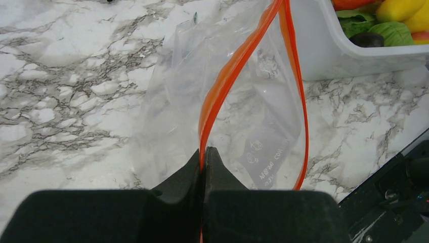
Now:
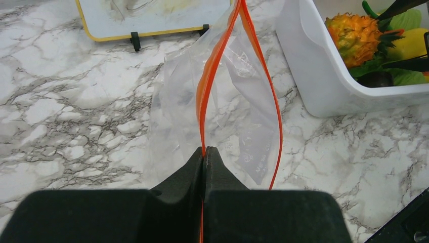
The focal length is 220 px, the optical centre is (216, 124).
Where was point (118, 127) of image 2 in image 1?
[92, 88]
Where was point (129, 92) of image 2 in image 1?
[103, 49]
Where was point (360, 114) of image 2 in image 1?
[346, 79]
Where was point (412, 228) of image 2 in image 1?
[384, 187]
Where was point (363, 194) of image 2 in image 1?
[344, 156]
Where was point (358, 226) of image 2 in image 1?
[337, 186]
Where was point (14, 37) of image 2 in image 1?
out of view
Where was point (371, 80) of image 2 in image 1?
[364, 39]
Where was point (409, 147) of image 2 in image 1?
[389, 112]
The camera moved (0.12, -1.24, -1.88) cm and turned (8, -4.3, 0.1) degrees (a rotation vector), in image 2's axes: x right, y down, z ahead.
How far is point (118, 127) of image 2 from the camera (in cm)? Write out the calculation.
In image 1: (92, 88)
Lens distortion: small
Corrected for the turn = (92, 88) rotated by (-8, 4.3, -0.1) degrees = (114, 120)
Disparity in y = 120 - 127 = -7 px, too small to triangulate
Depth by eye ≈ 38.0 cm
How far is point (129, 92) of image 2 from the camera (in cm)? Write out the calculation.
In image 1: (103, 49)
Lens distortion: small
Corrected for the turn = (103, 49) rotated by (-8, 4.3, -0.1) degrees = (127, 84)
Disparity in y = 84 - 92 = -8 px, too small to triangulate
Depth by eye ≈ 40.8 cm
